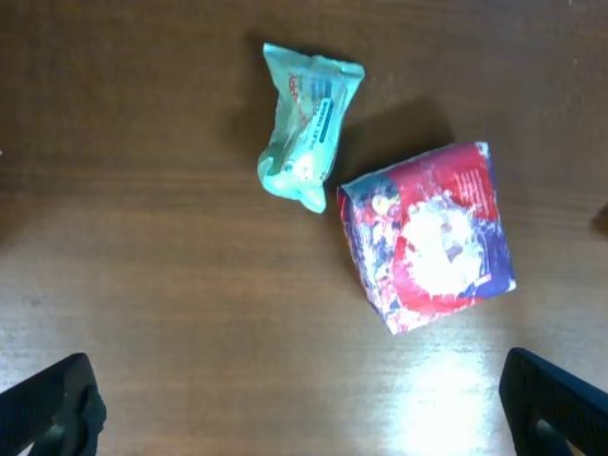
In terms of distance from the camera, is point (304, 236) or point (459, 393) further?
point (459, 393)

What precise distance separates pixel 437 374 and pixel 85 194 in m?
0.373

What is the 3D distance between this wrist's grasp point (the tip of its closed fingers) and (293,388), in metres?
0.326

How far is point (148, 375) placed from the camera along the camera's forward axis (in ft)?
1.234

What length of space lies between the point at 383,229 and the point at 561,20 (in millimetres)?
262

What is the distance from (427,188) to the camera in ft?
1.047

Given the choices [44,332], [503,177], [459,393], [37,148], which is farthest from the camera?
[459,393]

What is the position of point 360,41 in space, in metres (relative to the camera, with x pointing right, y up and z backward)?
(0.048, 0.160, -0.351)

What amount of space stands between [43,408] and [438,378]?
0.408 meters

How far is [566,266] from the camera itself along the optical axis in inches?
16.38

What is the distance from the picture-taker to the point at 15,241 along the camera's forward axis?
0.341m

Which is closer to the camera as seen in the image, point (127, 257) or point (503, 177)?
point (127, 257)

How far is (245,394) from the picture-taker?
39.2cm

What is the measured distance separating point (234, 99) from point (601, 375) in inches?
18.82

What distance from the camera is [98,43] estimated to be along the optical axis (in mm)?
324

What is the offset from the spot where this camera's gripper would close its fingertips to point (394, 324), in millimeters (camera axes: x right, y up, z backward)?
(78, -48, -254)

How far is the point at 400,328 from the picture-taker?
13.80 inches

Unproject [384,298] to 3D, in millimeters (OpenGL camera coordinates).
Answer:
(66, -58, -339)

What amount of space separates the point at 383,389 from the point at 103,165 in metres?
0.334

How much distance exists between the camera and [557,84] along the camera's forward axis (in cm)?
38.2

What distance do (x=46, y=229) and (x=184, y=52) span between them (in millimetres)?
188

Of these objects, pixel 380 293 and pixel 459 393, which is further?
pixel 459 393

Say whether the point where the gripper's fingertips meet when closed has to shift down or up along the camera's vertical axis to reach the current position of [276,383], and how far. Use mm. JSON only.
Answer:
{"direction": "down", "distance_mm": 115}

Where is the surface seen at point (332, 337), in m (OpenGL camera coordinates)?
(0.027, -0.105, -0.394)

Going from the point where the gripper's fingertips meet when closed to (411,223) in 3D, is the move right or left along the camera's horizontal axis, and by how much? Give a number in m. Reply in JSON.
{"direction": "right", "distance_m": 0.086}

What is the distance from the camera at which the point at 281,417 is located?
0.401 m

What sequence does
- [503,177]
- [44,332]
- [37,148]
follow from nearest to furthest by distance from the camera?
[37,148] < [44,332] < [503,177]
